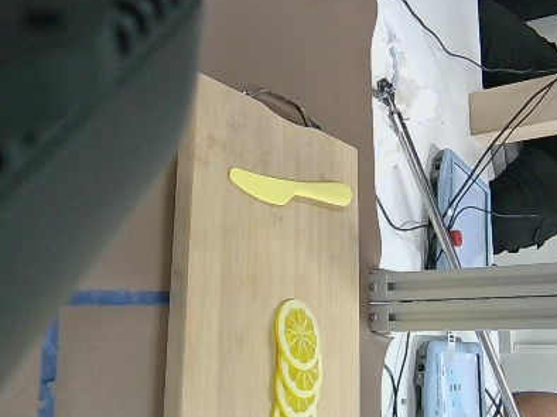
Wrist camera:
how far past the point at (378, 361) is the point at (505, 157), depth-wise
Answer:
It's 0.919 m deeper.
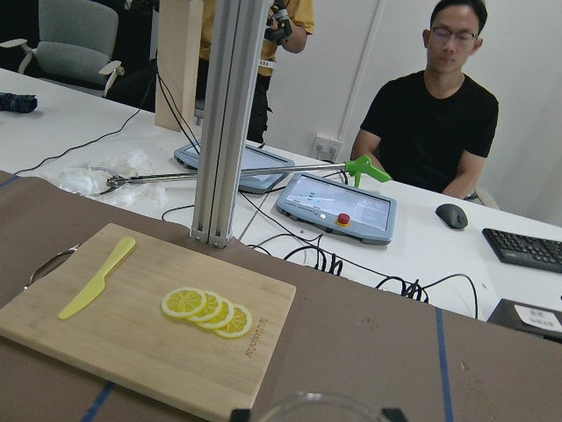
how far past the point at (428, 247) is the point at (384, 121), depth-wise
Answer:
It's 0.568 m deeper.
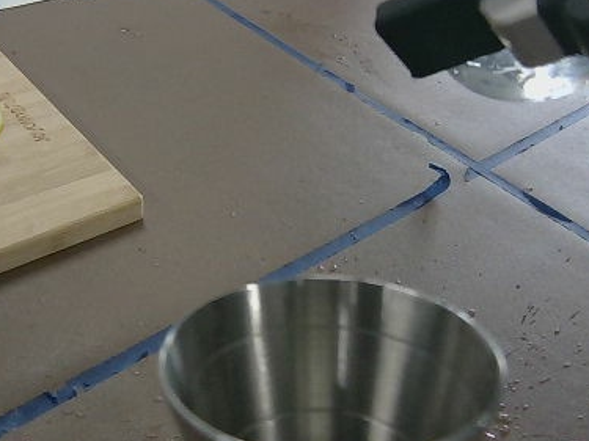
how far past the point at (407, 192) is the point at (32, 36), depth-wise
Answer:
It's 0.101 m deeper.
